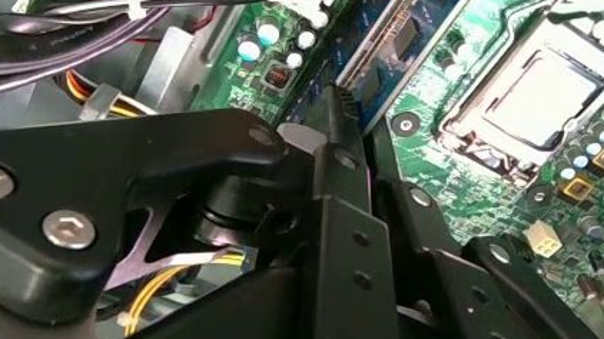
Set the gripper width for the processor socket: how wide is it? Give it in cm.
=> roughly 6.5 centimeters
